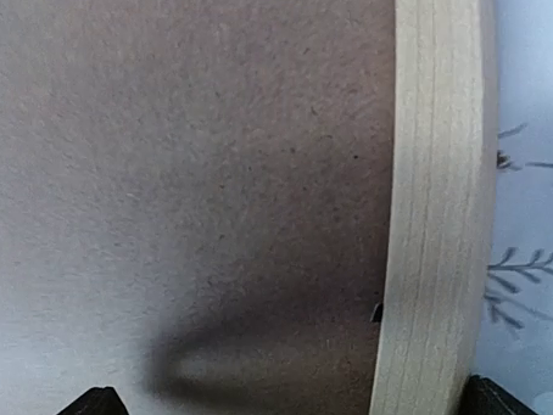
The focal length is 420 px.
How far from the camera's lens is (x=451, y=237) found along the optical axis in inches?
2.87

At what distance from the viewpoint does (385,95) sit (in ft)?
0.265

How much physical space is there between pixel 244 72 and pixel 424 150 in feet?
0.139

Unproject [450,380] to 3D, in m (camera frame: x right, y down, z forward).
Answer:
(0.035, 0.036, 0.075)

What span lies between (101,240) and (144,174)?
0.022m

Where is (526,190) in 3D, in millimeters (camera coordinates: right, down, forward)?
(58, -4, 85)

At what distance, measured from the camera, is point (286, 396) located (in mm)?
93

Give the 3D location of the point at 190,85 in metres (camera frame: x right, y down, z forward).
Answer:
(-0.020, -0.028, 0.092)

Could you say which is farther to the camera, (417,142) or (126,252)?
(126,252)

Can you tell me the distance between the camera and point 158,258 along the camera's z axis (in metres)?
0.097

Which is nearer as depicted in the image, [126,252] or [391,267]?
[391,267]

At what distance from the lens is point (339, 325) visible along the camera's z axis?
0.285 feet

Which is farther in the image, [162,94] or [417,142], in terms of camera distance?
[162,94]

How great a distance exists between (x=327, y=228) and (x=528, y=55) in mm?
64

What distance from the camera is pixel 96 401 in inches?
3.36

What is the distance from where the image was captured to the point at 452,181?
0.236 feet

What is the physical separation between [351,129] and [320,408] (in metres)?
0.065

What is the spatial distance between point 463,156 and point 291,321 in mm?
50

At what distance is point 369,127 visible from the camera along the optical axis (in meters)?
0.082

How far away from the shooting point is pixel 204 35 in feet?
0.298
